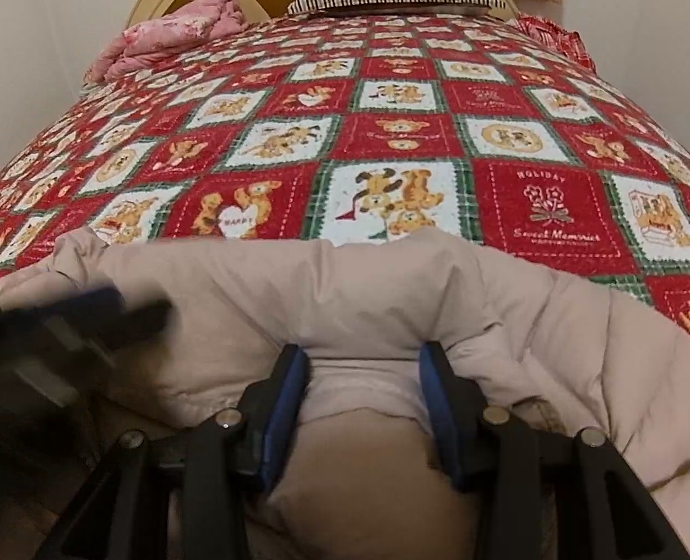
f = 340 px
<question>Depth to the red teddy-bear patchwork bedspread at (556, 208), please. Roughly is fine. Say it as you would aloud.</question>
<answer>seventeen centimetres</answer>
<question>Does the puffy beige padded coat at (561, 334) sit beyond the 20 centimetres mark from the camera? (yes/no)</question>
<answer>no</answer>
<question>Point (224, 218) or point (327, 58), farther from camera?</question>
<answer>point (327, 58)</answer>
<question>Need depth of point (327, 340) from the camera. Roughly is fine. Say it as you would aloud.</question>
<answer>eleven centimetres</answer>
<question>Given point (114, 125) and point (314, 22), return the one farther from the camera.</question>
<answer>point (314, 22)</answer>
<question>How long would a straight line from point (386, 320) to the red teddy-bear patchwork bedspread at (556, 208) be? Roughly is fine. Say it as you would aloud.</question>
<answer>fourteen centimetres</answer>
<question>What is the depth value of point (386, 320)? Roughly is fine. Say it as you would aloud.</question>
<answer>eleven centimetres</answer>
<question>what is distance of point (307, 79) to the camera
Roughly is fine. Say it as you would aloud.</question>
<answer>thirty-five centimetres</answer>
